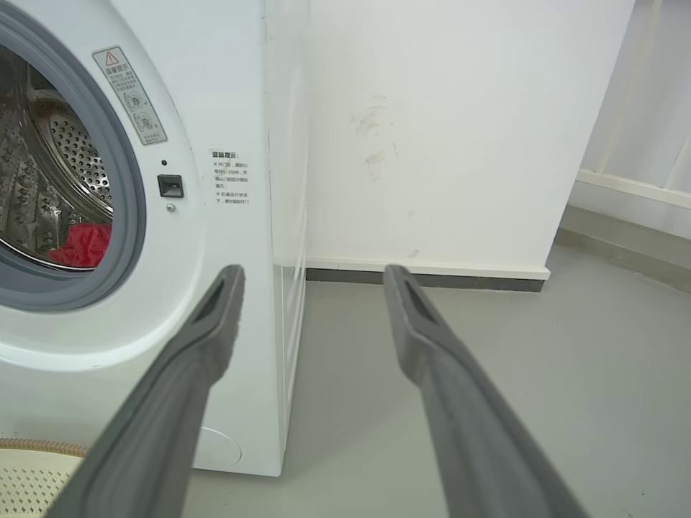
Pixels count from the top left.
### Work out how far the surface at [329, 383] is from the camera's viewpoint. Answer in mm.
755

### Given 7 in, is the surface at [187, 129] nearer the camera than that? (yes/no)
no

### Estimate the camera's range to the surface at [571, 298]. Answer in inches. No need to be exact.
43

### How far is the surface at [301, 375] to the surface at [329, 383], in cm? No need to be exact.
6

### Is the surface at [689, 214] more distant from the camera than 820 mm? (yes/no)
yes

